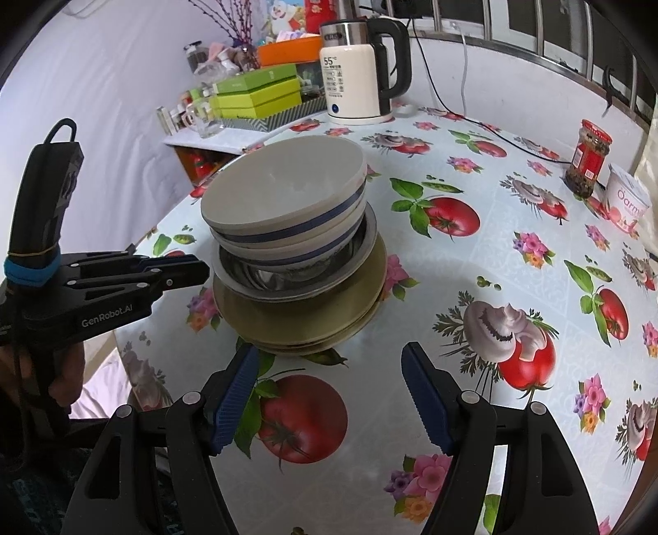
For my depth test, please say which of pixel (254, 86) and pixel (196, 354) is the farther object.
When pixel (254, 86) and pixel (196, 354) are compared by camera distance, the farther is pixel (254, 86).
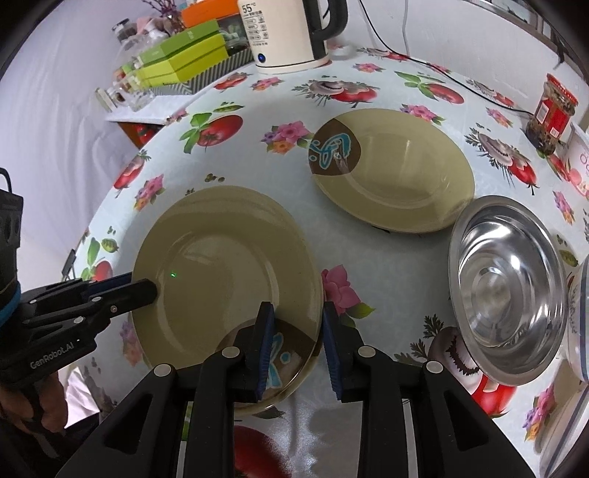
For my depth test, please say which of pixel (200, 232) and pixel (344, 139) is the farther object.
When pixel (200, 232) and pixel (344, 139) are compared by camera distance, the farther is pixel (344, 139).
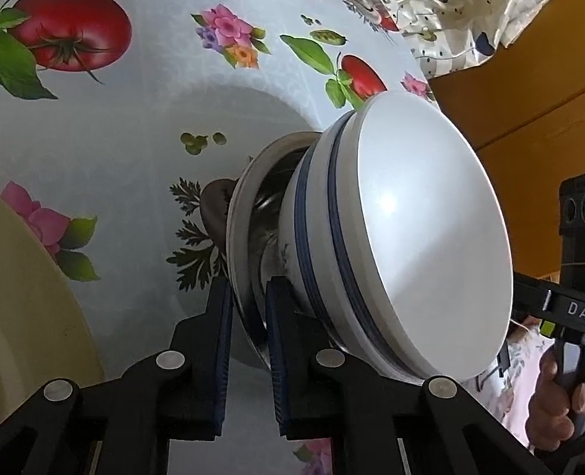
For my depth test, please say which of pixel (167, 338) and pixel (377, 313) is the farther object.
When pixel (167, 338) and pixel (377, 313) are compared by camera distance, the farther is pixel (167, 338).
